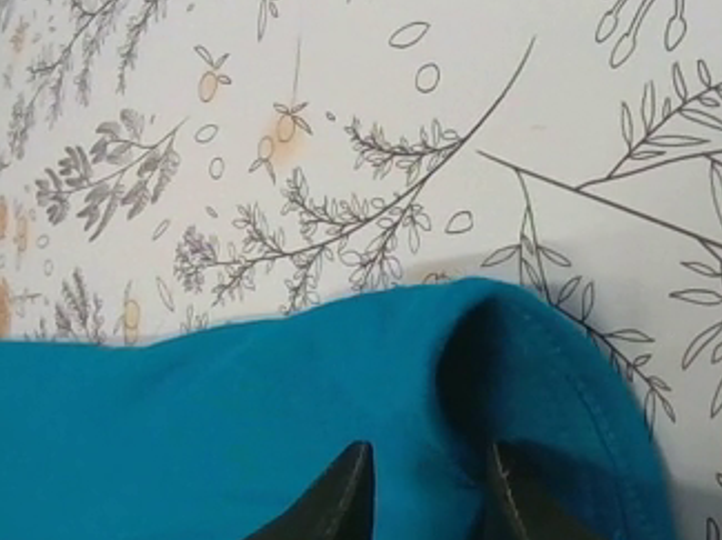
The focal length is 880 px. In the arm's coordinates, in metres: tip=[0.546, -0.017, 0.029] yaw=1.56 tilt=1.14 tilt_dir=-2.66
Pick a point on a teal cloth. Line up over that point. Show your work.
Teal cloth: at (3, 472)
Spot straight below the gripper: (468, 457)
Offset right in the picture ≈ -0.258 m
Offset up in the picture ≈ -0.020 m
Picture right, in the arm's axes = (cos(yaw), sin(yaw)) = (cos(1.56), sin(1.56)) = (0.011, 1.000)
Picture up, in the arm's axes = (-sin(yaw), cos(yaw)) = (-1.000, 0.011)
Move = offset right * picture right + offset up * picture up = -0.258 * (0.011, 1.000) + (-0.020) * (-1.000, 0.011) = (0.017, -0.258) m
Goal = tip + move = (0.546, -0.017) + (0.017, -0.258) = (0.563, -0.275) m
Distance to move = sqrt(0.017^2 + (-0.258)^2) = 0.259 m
Lined up already (within 0.02 m)? 0.259 >= 0.02, so no
